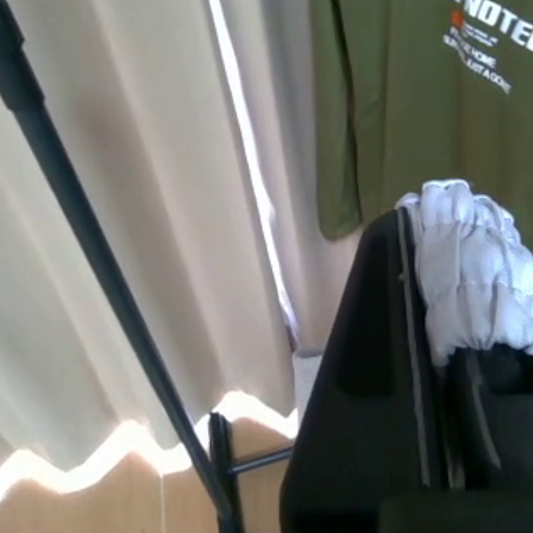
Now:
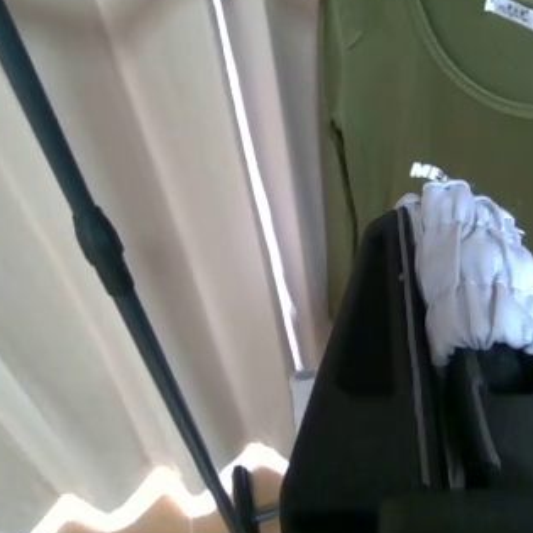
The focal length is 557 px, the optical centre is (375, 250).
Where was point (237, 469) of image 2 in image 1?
[214, 417]
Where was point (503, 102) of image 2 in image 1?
out of view
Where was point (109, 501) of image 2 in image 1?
[68, 458]
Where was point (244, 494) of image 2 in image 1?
[221, 444]
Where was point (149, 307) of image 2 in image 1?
[97, 201]
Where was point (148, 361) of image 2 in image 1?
[74, 228]
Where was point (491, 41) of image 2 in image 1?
out of view
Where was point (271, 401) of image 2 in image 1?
[250, 337]
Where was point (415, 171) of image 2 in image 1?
out of view
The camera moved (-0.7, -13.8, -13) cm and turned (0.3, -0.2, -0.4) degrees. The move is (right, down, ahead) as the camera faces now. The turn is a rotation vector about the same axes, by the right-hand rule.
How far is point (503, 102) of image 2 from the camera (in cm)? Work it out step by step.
Same point in image 1: out of view, so can't triangulate
Estimated depth ≈ 46.9 cm
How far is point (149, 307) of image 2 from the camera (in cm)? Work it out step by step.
Same point in image 1: (97, 201)
Lens distortion: small
With the camera's turn undone = (97, 201) rotated by (-0.3, 0.2, 0.4) degrees = (100, 202)
Disparity in y = 202 - 307 = -105 px
Pixels from centre = 202 - 250 = -48 px
Depth = (focal length · move down - pixels from centre · move ahead) / disparity = (557 · (-13.8) - (-48) · (-13)) / (-105) = (-7686.6 - 624) / (-105) = -8310.6 / (-105) = 79.1 cm
